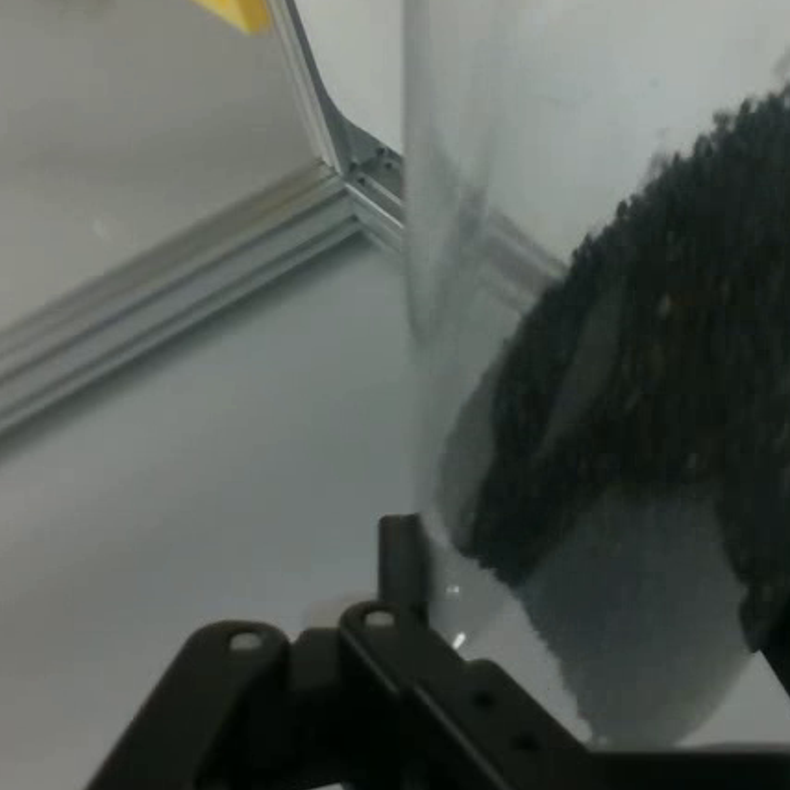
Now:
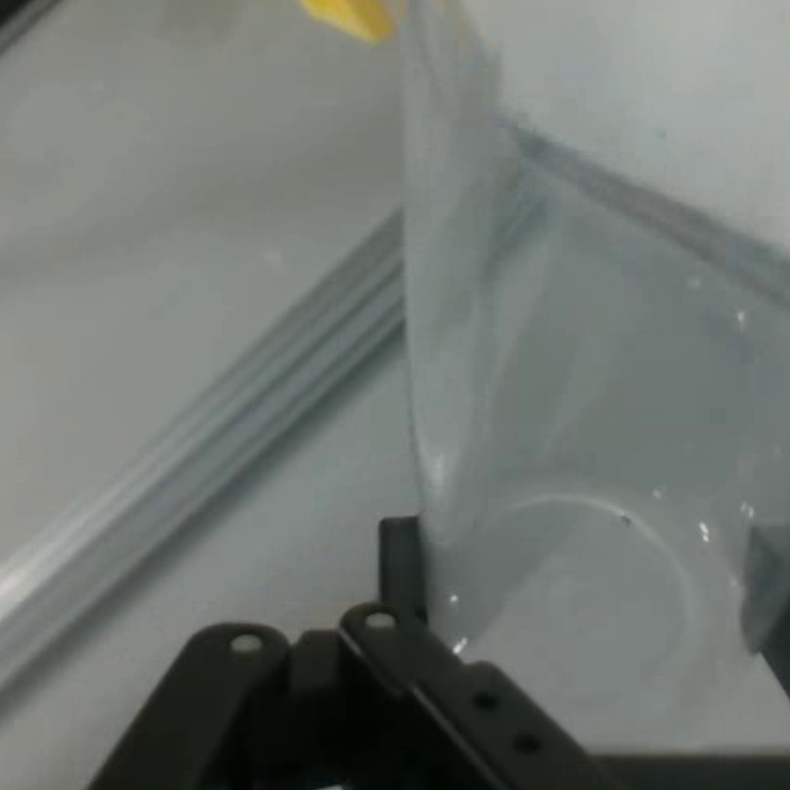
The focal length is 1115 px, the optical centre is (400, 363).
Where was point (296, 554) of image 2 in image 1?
[47, 515]
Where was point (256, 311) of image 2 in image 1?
[64, 275]
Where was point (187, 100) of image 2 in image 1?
[43, 67]
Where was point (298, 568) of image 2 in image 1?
[46, 529]
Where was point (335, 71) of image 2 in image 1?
[201, 72]
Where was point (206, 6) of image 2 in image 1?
out of view
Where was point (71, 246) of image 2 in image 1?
out of view
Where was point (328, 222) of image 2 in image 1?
[160, 207]
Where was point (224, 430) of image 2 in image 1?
[1, 380]
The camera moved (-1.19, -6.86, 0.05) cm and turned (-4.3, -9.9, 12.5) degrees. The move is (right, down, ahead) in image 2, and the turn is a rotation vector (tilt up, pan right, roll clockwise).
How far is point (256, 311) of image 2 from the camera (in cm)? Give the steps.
In image 1: (64, 275)
Lens distortion: small
Without the rotation = (64, 275) rotated by (4.3, 9.9, -12.5) degrees = (243, 248)
Shift in y = 248 - 311 = -63 px
Pixels from centre = 248 - 363 = -115 px
Depth = (focal length * move down - pixels from centre * move ahead) / shift = (1115 * (-6.86) - (-115) * 0.05) / (-63) = (-7648.9 - (-5.75)) / (-63) = -7643.15 / (-63) = 121.3 cm
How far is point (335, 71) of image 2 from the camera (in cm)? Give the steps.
In image 1: (201, 72)
Lens distortion: small
Without the rotation = (201, 72) rotated by (4.3, 9.9, -12.5) degrees = (325, 18)
Shift in y = 18 - 71 = -53 px
Pixels from centre = 18 - 363 = -345 px
Depth = (focal length * move down - pixels from centre * move ahead) / shift = (1115 * (-6.86) - (-345) * 0.05) / (-53) = (-7648.9 - (-17.25)) / (-53) = -7631.65 / (-53) = 144.0 cm
